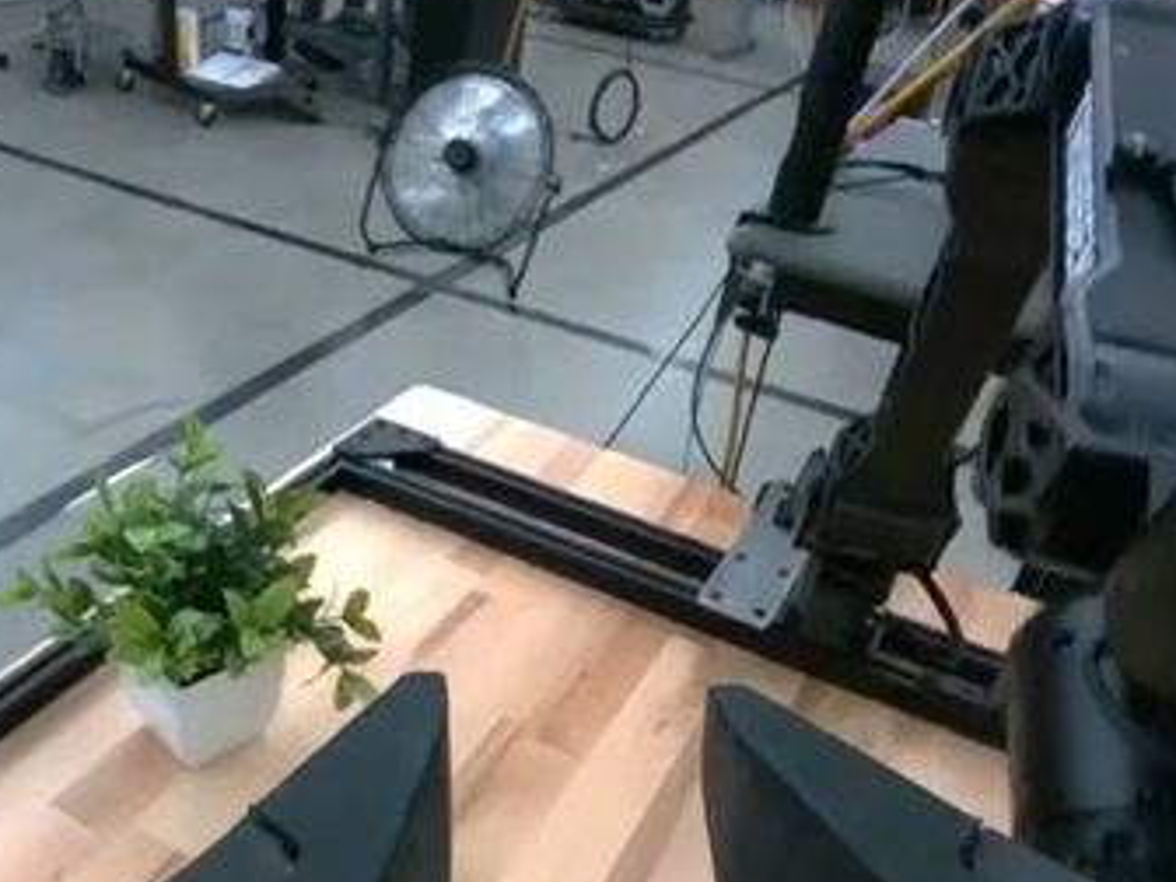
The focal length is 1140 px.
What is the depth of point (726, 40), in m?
5.56
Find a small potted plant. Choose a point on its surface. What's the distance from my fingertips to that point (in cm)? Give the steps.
Where the fingertips would meet: at (594, 730), depth ≈ 11.0 cm
Small potted plant: at (173, 589), depth ≈ 55.0 cm
Forward = object depth - fingertip depth = 55.0 - 11.0 = 44.0 cm
Right of the fingertips ≈ -16.3 cm
Down from the fingertips ≈ 0.9 cm
Straight-line distance = sqrt(forward^2 + right^2 + down^2) = sqrt(44.0^2 + (-16.3)^2 + 0.9^2) = 46.9 cm
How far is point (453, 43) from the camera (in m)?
4.01
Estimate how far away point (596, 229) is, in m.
3.81
